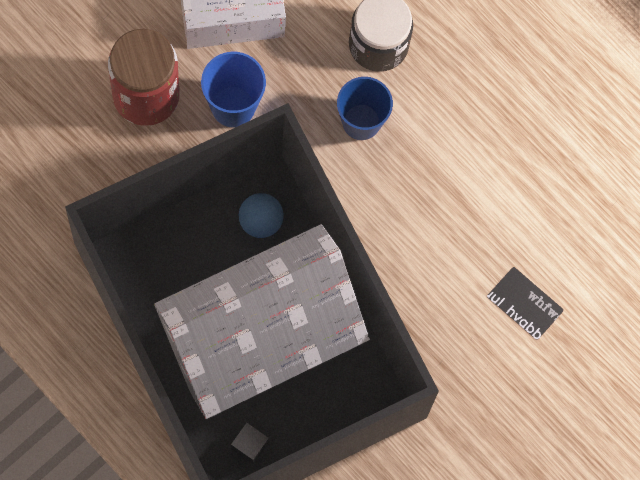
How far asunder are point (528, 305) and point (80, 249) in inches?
22.54

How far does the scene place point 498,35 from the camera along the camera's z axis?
9.844ft

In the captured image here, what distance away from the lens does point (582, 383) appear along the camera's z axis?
288.1 cm

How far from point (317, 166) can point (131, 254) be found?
29.3 centimetres

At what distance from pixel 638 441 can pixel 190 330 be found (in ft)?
2.02

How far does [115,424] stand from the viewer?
284.4 cm

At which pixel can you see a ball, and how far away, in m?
(261, 215), 2.862 m

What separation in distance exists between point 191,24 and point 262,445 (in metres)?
0.55

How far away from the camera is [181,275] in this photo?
2.89 meters

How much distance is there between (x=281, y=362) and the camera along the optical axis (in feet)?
8.88

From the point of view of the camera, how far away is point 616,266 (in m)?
2.92

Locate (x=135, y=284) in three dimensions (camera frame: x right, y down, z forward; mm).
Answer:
(-234, 56, 2889)

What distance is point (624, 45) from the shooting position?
9.854ft

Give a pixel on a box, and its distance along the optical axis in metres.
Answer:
[263,321], 2.661 metres

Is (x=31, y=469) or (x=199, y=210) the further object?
(x=31, y=469)

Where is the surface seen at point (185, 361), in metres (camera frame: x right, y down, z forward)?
(-0.156, 0.141, 2.648)

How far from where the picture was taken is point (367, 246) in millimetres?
2917
